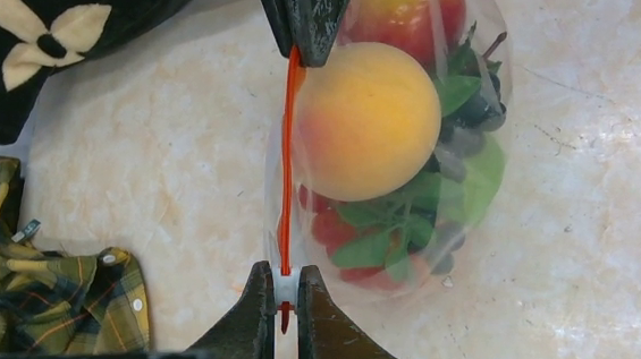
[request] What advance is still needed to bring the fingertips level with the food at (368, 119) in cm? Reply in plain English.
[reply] The gripper's remaining advance to be level with the food at (368, 119) is 7.6 centimetres.
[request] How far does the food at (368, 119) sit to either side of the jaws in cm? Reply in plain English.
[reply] The left/right displacement of the food at (368, 119) relative to the tool tip is 3.3 centimetres to the right.
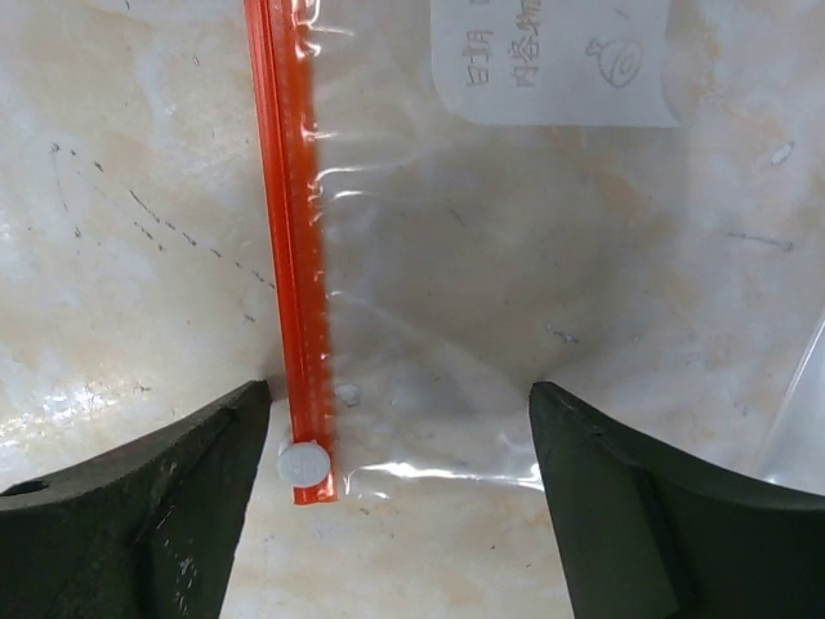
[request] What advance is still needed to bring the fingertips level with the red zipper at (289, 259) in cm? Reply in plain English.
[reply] The gripper's remaining advance to be level with the red zipper at (289, 259) is 1.5 centimetres.
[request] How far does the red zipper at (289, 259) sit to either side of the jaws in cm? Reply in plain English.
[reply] The left/right displacement of the red zipper at (289, 259) relative to the tool tip is 2.8 centimetres to the left.
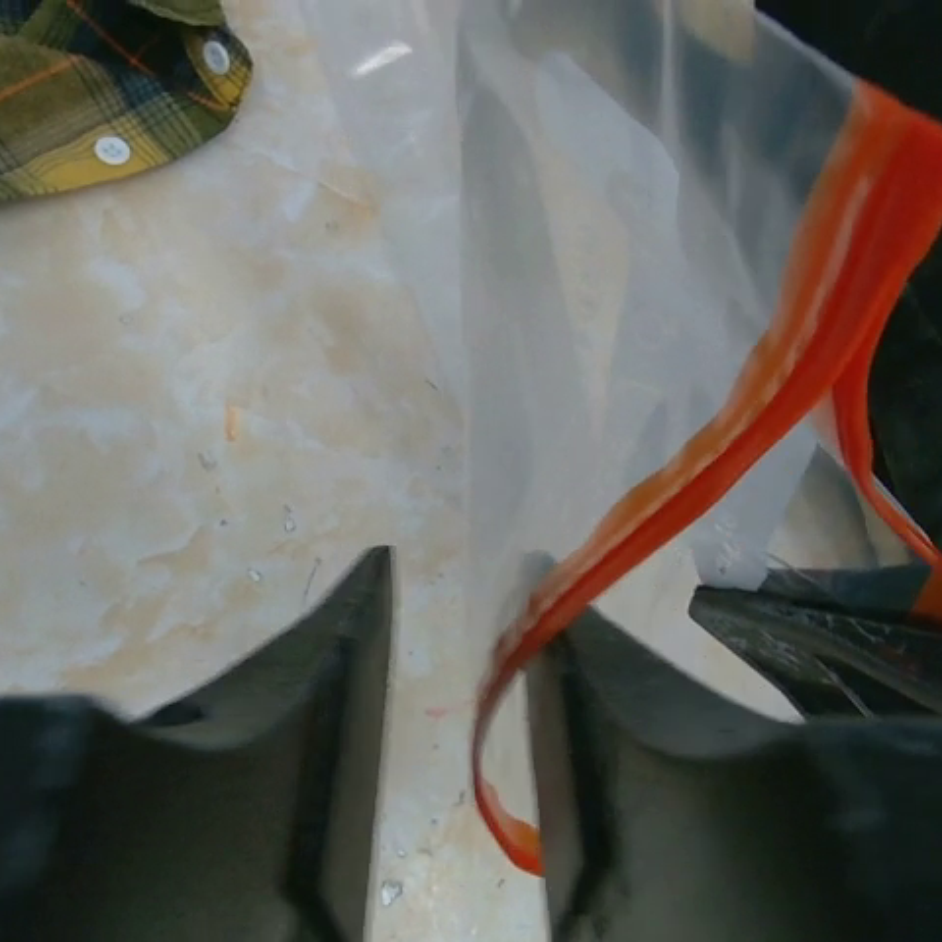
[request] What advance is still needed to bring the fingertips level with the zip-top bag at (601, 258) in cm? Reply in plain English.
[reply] The gripper's remaining advance to be level with the zip-top bag at (601, 258) is 26.6 centimetres.
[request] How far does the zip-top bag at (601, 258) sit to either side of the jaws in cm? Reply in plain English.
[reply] The left/right displacement of the zip-top bag at (601, 258) relative to the tool tip is 7.4 centimetres to the right.
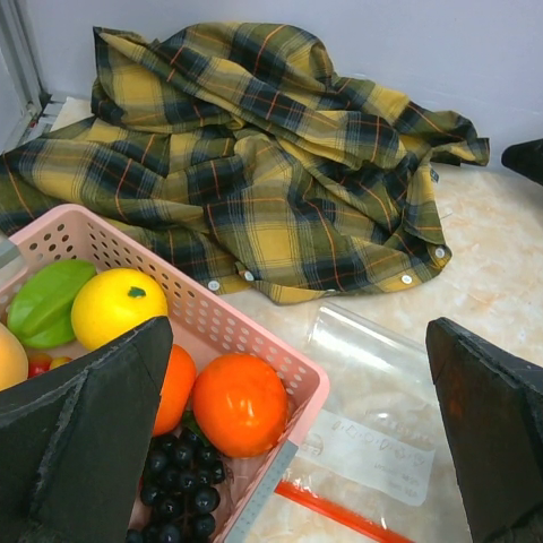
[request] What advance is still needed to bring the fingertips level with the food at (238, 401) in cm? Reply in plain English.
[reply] The gripper's remaining advance to be level with the food at (238, 401) is 6.3 centimetres.
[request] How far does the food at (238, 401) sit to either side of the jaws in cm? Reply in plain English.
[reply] The left/right displacement of the food at (238, 401) relative to the tool tip is 4.7 centimetres to the left.
